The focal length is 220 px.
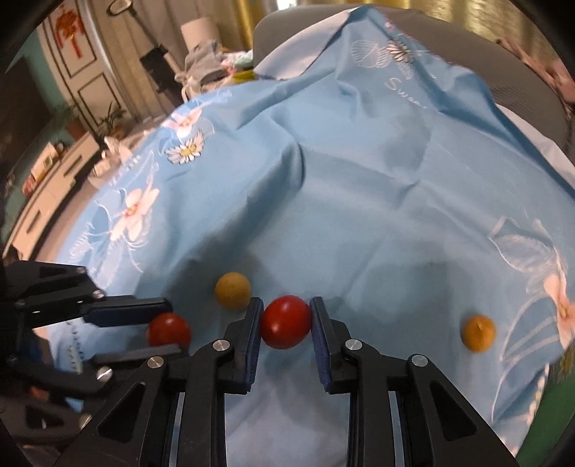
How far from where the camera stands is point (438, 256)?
14.5 cm

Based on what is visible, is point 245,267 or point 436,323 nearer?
point 436,323

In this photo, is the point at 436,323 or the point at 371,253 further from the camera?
the point at 371,253

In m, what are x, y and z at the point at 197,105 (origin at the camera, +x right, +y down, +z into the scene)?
(-0.177, -0.278, 0.348)

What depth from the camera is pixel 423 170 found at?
0.164 meters

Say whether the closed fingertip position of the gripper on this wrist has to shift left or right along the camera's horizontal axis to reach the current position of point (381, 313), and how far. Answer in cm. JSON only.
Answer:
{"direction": "right", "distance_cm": 6.2}

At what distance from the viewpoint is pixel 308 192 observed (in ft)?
0.635

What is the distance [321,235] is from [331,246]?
0.041 ft

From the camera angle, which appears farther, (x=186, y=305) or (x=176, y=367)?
(x=186, y=305)

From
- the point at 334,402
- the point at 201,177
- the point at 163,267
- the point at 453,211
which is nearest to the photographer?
the point at 334,402

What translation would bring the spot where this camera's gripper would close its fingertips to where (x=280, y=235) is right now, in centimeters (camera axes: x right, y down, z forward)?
(-0.6, -4.5, 4.8)

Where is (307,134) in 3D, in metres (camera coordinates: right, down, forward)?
(0.023, -0.124, 0.223)

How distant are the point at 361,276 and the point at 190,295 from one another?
0.121m

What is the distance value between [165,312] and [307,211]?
5.24 inches

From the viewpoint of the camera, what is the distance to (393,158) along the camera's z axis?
0.162 m

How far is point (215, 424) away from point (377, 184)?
18.2cm

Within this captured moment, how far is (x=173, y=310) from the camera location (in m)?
0.131

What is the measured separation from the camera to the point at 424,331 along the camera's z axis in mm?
121

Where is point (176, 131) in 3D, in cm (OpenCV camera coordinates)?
(-18.2, -19.0, 29.8)

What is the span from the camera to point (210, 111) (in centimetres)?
28.5

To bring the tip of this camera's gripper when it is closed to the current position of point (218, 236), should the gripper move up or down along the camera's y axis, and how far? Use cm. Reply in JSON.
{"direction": "up", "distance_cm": 4.4}

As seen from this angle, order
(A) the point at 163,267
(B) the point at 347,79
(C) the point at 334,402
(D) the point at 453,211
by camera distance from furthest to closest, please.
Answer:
(B) the point at 347,79, (A) the point at 163,267, (D) the point at 453,211, (C) the point at 334,402

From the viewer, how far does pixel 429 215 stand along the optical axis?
150mm

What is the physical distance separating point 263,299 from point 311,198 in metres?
0.096

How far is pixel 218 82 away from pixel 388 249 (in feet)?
1.942

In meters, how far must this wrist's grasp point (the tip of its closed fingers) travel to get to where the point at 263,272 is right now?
0.042

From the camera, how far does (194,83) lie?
0.431m
